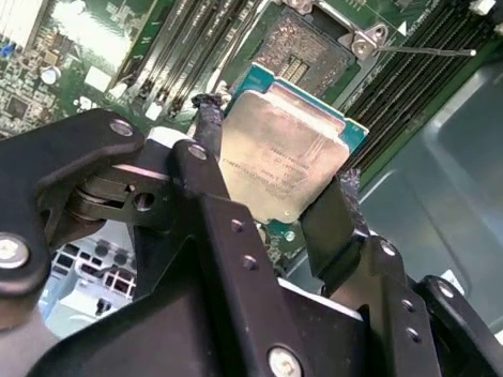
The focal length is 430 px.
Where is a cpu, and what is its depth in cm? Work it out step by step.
Pixel: (285, 155)
Edge pixels: (223, 120), (326, 182)
Span in pixels = sqrt((326 - 223)^2 + (182 - 120)^2) = 120 px
Physical span: about 4.2 cm
Depth = focal length * physical span / span in pixels = 430 * 4.2 / 120 = 15.1 cm
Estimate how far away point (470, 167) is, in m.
0.223
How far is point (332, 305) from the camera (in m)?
0.093
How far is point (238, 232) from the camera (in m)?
0.085
